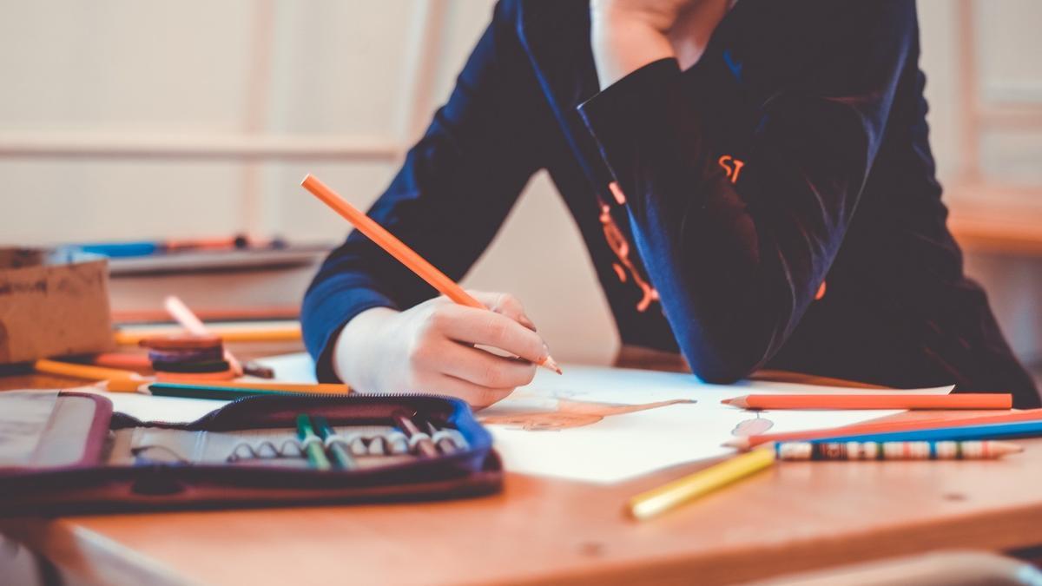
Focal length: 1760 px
I need the length of the orange colored pencil on paper at x=874, y=402. I need it in centimeters. A rough figure will do. 18
How long is the white sheet of paper at x=624, y=431? I need it in centimeters. A rough figure will do. 40
For this image, determine the depth of the orange colored pencil on paper at x=874, y=402. I need it in centimeters. A rough figure will do. 106
Could you work out the distance between the yellow pencil at x=698, y=483 and the white sheet of paper at x=624, y=431? I need it in centimeters. A rough figure will do. 15
